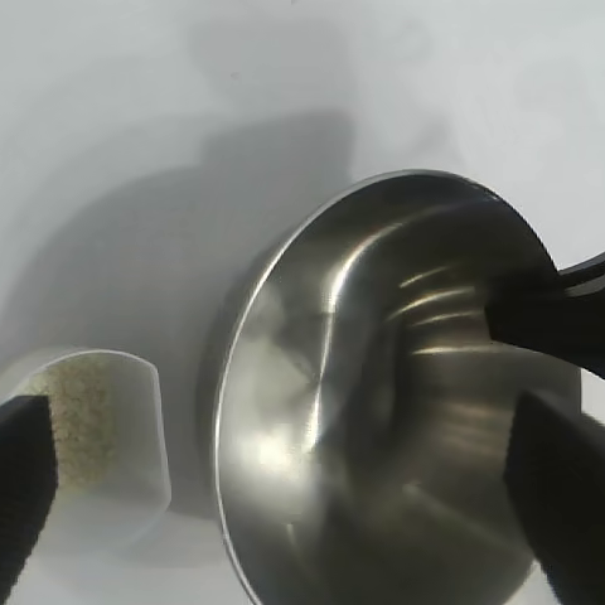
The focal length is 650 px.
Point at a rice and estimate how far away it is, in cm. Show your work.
Location: (74, 385)
Edge pixels: (58, 364), (102, 478)
Span in the image = √((102 − 58)² + (478 − 364)²) = 122 px
Real span ≈ 5.6 cm
Depth = focal length × real span / span in the image = 650 × 5.6 / 122 = 29.8 cm
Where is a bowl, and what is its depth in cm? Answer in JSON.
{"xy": [363, 397], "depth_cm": 36.4}
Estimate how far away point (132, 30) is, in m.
0.331
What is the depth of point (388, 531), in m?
0.335
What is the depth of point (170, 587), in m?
0.336
